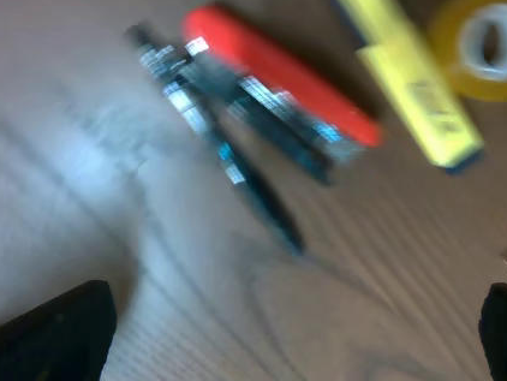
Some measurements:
| Wrist image vertical direction from the tool axis for the yellow tape roll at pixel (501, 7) | up |
